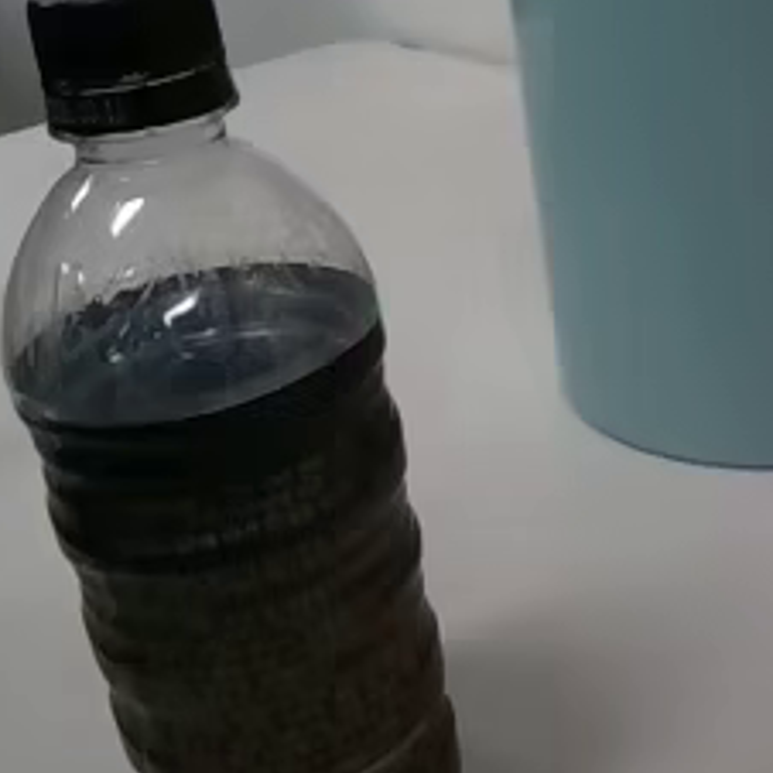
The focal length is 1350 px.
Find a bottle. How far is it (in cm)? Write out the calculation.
Location: (200, 377)
Edges: (44, 478), (393, 409)
Size in pixels = √((393 - 44)² + (478 - 409)²) = 356 px
True size ≈ 6.4 cm
Distance = focal length × true size / size in pixels = 1350 × 6.4 / 356 = 24.3 cm
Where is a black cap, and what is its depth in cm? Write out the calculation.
Location: (121, 53)
Edges: (37, 70), (219, 33)
Size in pixels = √((219 - 37)² + (70 - 33)²) = 186 px
True size ≈ 3.0 cm
Distance = focal length × true size / size in pixels = 1350 × 3.0 / 186 = 21.8 cm
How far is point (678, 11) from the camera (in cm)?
34.6
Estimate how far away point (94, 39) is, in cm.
21.3
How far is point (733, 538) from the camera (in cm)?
38.2
